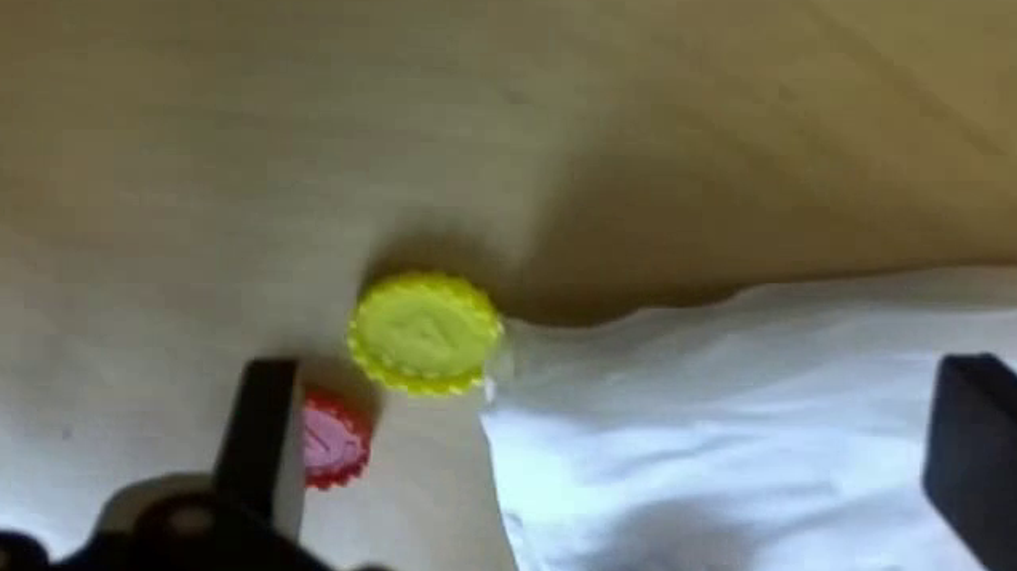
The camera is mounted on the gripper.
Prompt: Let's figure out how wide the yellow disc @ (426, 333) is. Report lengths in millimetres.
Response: The yellow disc @ (426, 333): about 32 mm.

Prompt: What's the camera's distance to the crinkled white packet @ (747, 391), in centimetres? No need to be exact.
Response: The depth is 24 cm.

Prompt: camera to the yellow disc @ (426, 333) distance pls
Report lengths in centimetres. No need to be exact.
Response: That's 24 cm.

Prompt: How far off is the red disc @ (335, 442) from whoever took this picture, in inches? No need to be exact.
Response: Estimated at 11 in.

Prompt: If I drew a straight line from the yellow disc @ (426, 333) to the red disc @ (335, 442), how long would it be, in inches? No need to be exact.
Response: approx 2 in

